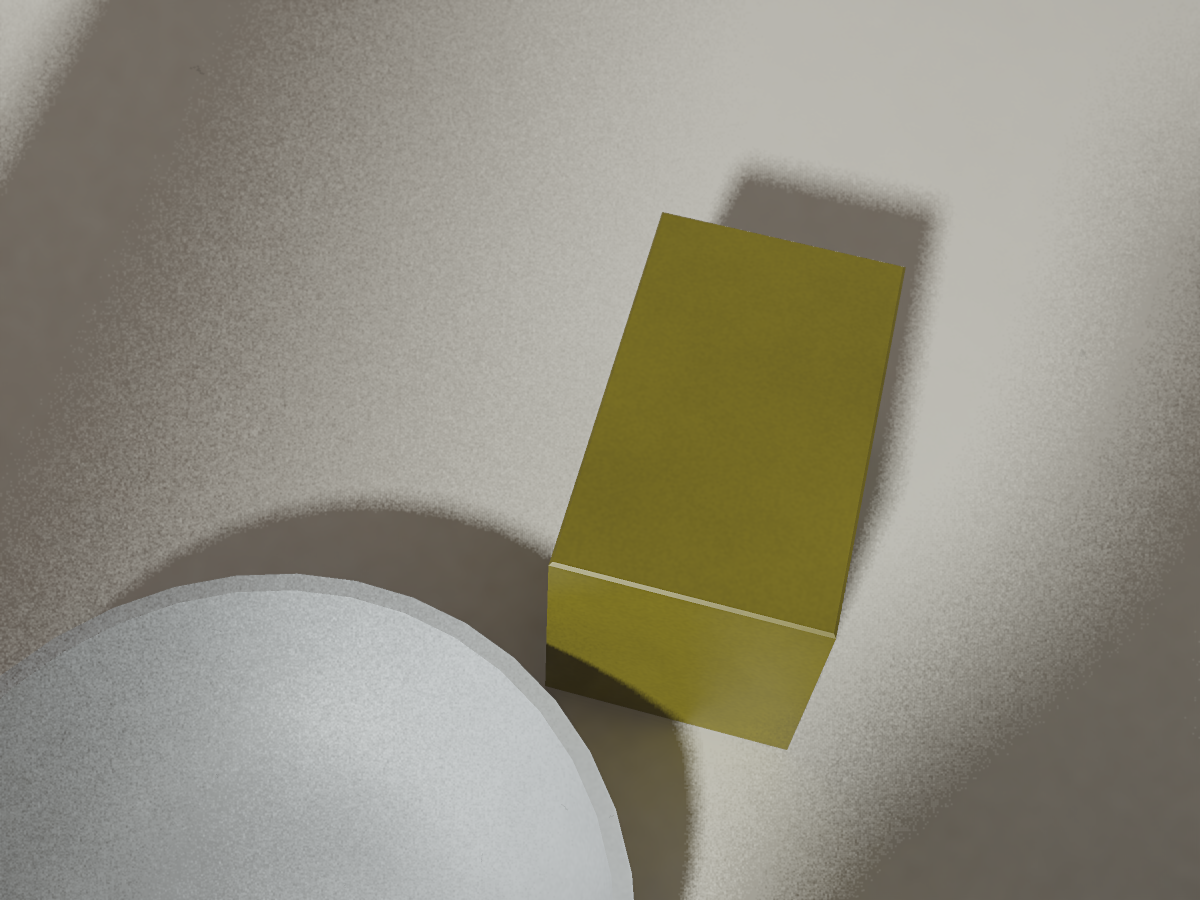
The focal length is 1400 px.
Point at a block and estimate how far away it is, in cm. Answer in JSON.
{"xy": [723, 482], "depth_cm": 21.4}
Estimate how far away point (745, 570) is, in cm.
20.6
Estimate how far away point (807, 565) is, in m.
0.207
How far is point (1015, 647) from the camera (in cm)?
25.3
